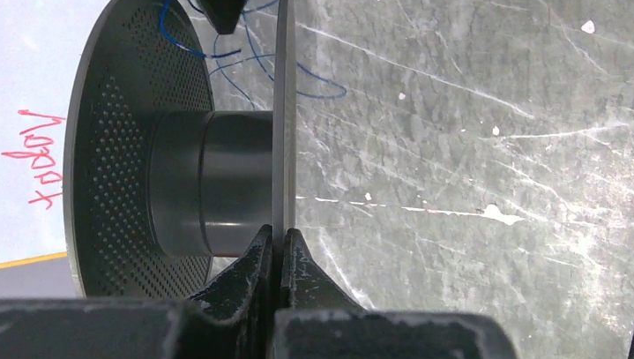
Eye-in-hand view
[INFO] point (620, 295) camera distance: 0.361 metres
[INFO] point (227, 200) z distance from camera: 0.161 metres
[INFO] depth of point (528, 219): 0.375 metres
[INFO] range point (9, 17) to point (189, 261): 0.406 metres
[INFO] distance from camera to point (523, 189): 0.371 metres
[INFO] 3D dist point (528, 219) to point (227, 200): 0.324 metres
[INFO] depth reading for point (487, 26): 0.356 metres
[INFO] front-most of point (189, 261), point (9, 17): point (189, 261)
